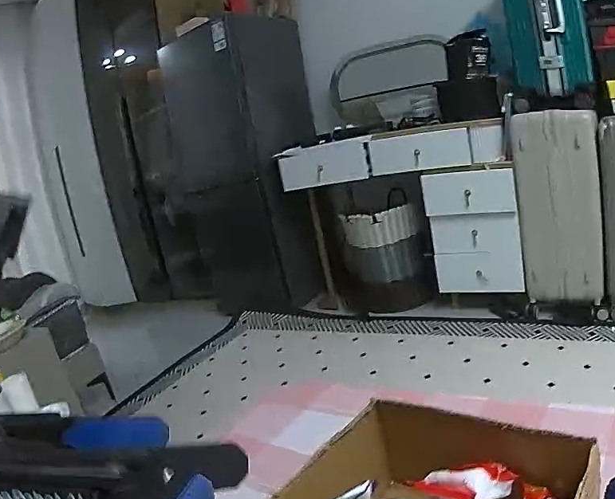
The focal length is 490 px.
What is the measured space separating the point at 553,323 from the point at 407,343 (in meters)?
0.707

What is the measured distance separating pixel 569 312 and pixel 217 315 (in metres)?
2.163

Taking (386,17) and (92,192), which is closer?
(386,17)

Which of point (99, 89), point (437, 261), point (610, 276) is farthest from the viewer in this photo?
point (99, 89)

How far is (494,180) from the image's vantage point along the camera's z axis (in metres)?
2.148

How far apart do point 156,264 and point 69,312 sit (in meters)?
1.360

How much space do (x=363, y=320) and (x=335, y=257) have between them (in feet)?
1.605

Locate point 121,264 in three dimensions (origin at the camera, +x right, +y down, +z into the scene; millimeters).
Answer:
(-1431, 60, 3584)

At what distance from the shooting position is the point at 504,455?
1.213 feet

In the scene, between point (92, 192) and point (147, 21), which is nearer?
point (147, 21)

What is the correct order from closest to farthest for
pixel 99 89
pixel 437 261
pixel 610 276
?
pixel 610 276 < pixel 437 261 < pixel 99 89

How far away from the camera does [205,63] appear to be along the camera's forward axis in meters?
2.620

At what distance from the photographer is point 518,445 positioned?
1.178 feet

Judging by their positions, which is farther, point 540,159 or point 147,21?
point 147,21

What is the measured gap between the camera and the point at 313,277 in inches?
116.40

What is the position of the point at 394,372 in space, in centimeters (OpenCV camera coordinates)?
(35.5, 50.7, 195.5)

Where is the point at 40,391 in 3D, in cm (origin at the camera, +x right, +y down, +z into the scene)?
(-93.0, 41.9, 144.1)

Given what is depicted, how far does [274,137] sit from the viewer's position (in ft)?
9.008

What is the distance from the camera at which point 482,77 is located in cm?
212.9

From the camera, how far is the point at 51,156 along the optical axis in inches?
144.98

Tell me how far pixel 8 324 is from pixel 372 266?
1785 mm

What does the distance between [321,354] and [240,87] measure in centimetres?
147.1

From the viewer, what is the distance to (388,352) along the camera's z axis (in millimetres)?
2140
